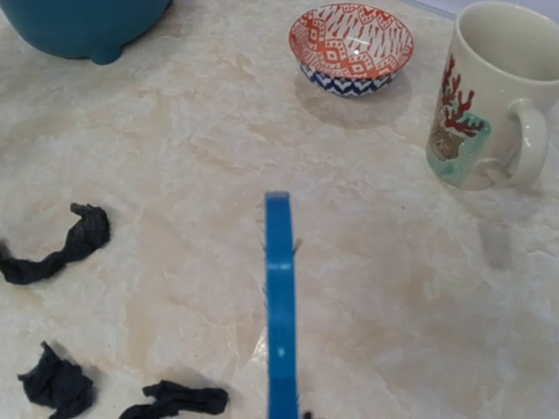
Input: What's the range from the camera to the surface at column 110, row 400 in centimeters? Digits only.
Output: 29.4
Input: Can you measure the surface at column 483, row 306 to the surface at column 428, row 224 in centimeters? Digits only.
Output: 8.0
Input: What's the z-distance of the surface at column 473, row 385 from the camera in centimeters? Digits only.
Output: 29.0
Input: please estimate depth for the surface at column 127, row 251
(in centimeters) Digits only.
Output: 35.6
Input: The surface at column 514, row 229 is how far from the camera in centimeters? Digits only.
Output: 35.2
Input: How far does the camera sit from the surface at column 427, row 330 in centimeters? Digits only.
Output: 31.3
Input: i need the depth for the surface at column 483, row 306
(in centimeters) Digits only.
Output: 31.9
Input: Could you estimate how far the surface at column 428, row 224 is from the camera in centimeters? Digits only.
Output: 35.8
